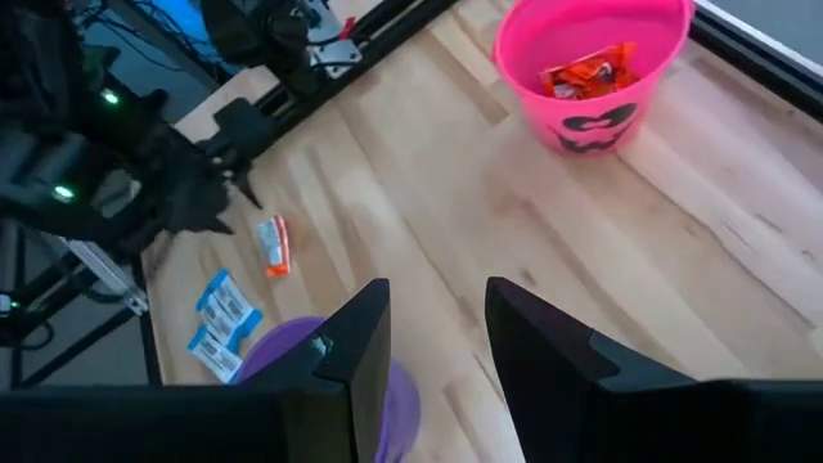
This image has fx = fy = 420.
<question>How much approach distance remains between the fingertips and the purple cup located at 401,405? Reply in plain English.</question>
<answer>Approximately 16.3 cm.</answer>
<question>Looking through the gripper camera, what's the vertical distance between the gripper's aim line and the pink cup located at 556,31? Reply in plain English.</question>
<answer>Just 9.4 cm up.</answer>
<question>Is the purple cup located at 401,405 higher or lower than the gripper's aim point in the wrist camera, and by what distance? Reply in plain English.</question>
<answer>19.0 cm down.</answer>
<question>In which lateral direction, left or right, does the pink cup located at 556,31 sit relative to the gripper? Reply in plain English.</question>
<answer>The answer is right.</answer>
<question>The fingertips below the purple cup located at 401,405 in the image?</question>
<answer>No.</answer>
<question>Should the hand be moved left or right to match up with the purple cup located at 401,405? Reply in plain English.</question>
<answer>The answer is left.</answer>
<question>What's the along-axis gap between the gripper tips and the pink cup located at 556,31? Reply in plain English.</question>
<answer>About 35.8 cm along the axis.</answer>
